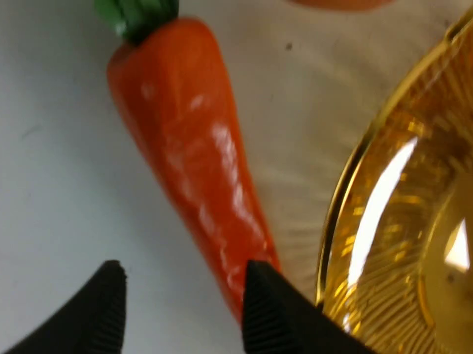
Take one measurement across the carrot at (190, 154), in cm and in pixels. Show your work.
True size: about 3.2 cm
Endpoints: (150, 165), (241, 141)
Apparent size = sqrt((241 - 150)^2 + (165 - 141)^2) = 94 px
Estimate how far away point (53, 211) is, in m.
0.173
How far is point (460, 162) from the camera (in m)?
0.193
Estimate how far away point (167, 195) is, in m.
0.156
